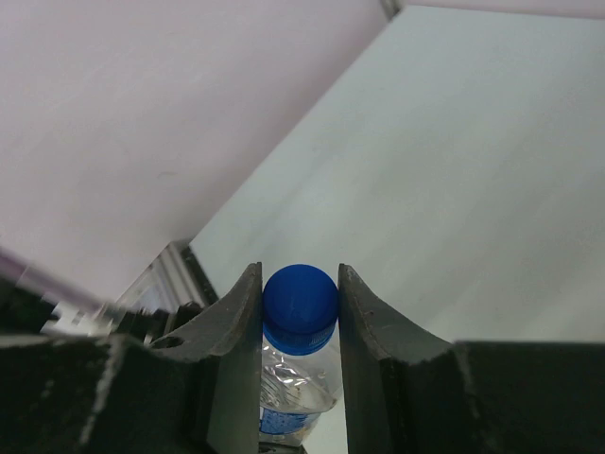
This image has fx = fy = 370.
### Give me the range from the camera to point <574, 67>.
About 50.7 cm from the camera.

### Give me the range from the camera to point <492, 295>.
About 42.5 cm from the camera.

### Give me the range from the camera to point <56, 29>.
About 56.8 cm from the camera.

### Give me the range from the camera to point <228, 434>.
About 7.2 cm from the camera.

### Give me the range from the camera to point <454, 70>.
About 62.9 cm from the camera.

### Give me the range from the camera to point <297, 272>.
About 14.0 cm from the camera.

